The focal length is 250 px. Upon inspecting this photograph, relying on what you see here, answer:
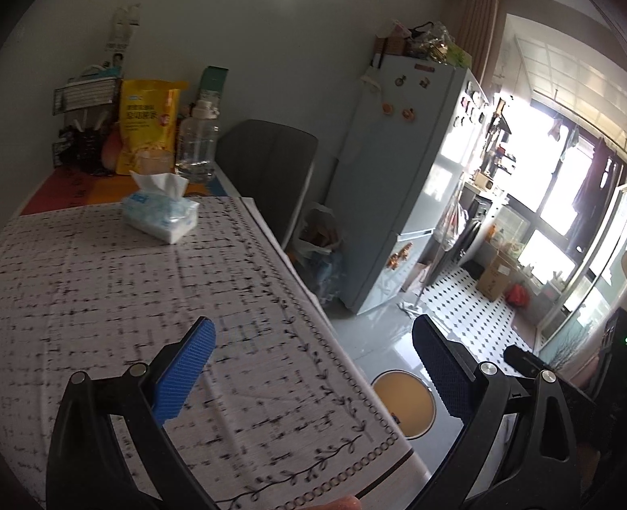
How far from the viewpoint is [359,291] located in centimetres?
137.4

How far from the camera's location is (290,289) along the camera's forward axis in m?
0.406

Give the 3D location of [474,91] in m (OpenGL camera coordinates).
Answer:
(0.753, 0.754, -0.780)

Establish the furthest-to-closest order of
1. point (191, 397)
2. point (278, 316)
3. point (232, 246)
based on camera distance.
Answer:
point (232, 246) > point (278, 316) > point (191, 397)

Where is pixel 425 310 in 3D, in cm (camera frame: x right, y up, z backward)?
(83.7, -41.8, -169.6)

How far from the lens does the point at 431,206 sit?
1182 mm

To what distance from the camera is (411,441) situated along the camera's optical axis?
83.7cm

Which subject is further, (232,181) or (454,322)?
(454,322)

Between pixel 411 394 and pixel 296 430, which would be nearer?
pixel 296 430

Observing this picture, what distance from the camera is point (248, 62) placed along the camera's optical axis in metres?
0.770

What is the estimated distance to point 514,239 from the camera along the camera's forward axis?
91.02 inches

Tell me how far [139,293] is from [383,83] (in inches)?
51.19

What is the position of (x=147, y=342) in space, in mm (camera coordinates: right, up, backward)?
(-205, -109, -241)

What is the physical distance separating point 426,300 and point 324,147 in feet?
4.523

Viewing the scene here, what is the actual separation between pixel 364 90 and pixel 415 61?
0.333 metres

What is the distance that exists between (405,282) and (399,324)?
0.402 m

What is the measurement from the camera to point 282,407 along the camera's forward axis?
0.788 ft

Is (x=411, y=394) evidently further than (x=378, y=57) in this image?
No

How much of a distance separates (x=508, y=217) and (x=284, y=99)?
2.912 m

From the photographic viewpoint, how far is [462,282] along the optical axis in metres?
2.255

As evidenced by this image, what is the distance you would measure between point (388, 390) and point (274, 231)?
706 mm

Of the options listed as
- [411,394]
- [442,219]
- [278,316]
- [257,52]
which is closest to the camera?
[278,316]

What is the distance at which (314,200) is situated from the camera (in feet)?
4.718
